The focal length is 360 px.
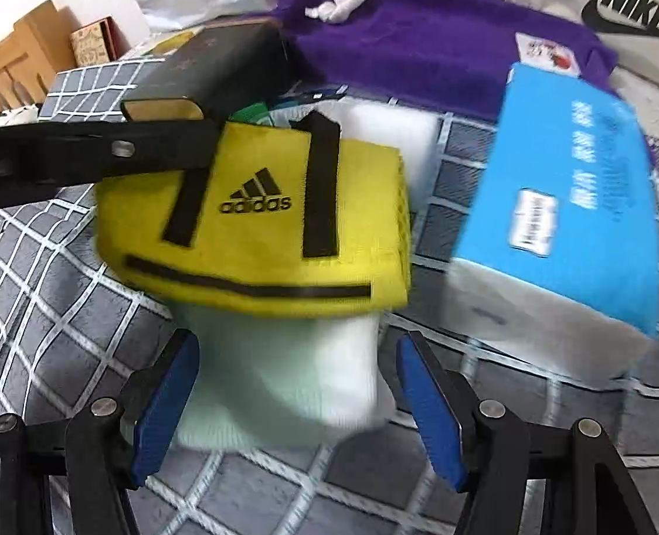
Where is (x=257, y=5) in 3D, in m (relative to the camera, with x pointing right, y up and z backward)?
(-0.089, 0.348, -0.382)

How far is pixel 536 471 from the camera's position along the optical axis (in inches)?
2.59

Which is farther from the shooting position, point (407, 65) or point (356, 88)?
point (356, 88)

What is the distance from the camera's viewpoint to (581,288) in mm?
97

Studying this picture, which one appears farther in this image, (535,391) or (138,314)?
(138,314)

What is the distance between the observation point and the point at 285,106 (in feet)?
0.842

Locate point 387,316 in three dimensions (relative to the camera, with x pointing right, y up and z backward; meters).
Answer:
(0.026, -0.022, -0.160)

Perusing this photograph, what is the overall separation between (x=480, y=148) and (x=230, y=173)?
0.167m

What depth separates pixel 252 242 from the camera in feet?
0.369

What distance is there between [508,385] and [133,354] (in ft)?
0.590

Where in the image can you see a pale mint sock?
[285, 372]

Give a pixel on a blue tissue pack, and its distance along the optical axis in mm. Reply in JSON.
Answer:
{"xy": [578, 202], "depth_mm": 111}

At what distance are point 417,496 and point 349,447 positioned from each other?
0.116 feet

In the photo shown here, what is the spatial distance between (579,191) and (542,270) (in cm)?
4.2

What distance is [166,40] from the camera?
0.404 m

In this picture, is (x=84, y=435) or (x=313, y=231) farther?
(x=313, y=231)

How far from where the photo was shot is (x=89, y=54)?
0.639m

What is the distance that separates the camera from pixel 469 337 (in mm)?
149

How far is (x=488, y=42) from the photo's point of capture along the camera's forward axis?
28.1cm
